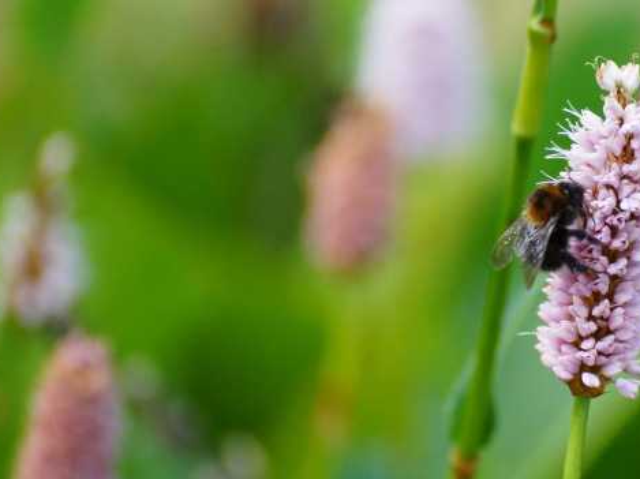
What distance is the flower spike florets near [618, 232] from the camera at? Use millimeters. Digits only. 287
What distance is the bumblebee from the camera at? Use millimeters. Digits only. 309
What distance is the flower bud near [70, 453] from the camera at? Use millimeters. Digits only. 384
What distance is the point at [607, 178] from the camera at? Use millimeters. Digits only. 285
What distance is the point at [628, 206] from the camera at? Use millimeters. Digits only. 284
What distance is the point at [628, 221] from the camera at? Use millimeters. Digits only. 288
